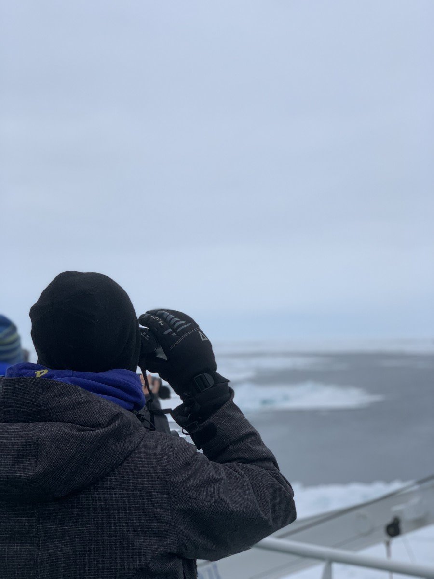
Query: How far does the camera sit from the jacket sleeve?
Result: 1.62 meters.
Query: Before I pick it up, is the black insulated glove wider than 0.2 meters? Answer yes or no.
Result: No.
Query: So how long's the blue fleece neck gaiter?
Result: 0.26 meters.
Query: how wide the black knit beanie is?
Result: 0.21 meters.
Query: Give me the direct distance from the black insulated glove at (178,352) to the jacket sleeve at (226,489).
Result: 0.30 meters.
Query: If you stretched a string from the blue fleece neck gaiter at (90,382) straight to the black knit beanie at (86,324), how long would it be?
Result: 0.11 meters.
